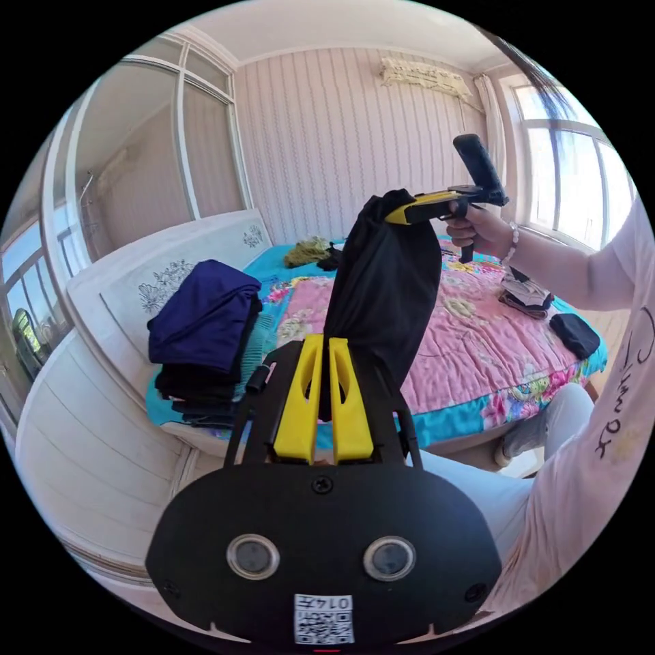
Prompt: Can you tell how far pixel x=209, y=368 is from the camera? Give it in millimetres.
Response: 361 mm.

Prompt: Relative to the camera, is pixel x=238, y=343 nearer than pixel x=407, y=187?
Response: Yep.

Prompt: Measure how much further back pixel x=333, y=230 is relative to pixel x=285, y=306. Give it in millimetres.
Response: 1090 mm.

